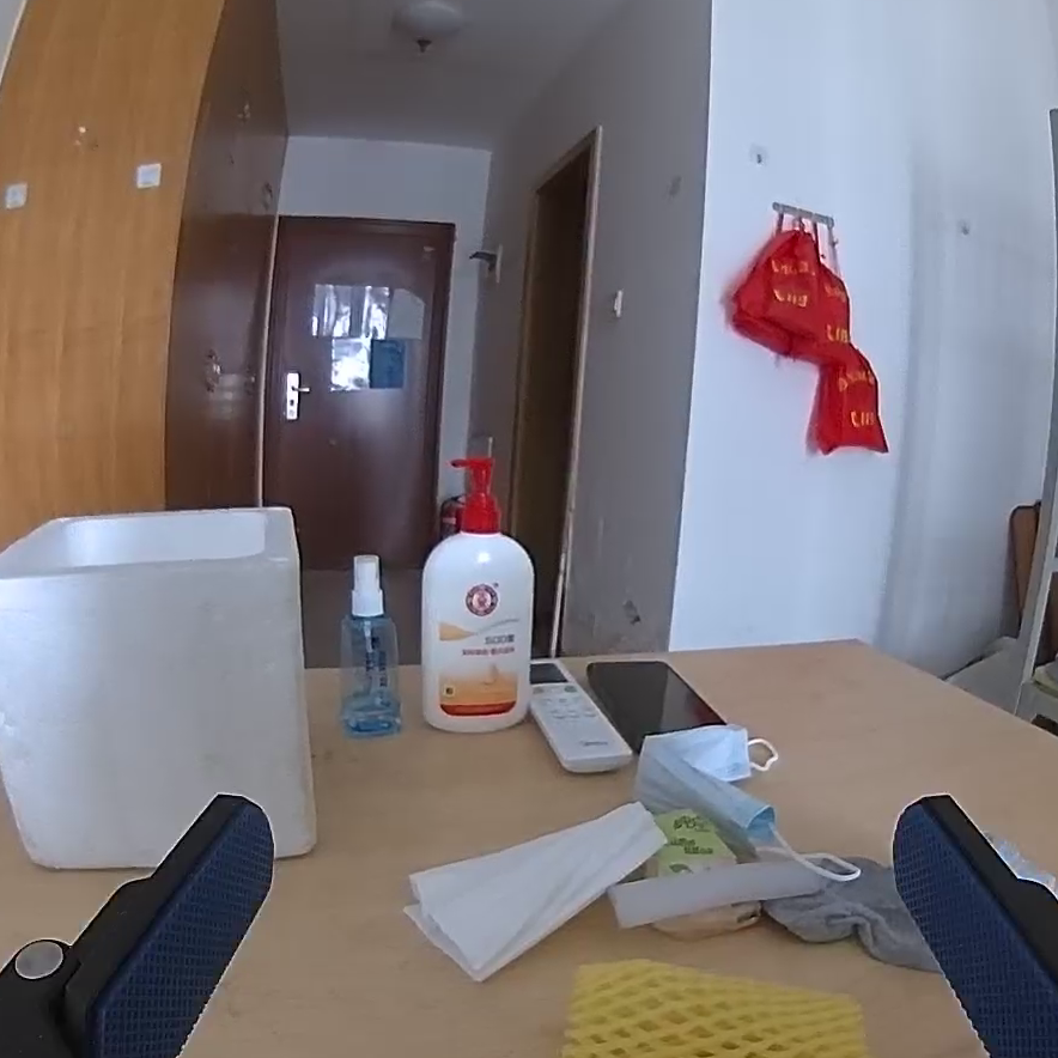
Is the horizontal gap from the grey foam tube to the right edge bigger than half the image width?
No
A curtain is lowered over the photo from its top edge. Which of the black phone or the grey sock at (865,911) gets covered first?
The black phone
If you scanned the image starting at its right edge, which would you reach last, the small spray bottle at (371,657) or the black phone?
The small spray bottle
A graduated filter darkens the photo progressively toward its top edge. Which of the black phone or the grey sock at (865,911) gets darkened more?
The black phone
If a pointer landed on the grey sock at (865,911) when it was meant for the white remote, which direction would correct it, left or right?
Left
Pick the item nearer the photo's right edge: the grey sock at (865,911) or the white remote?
The grey sock
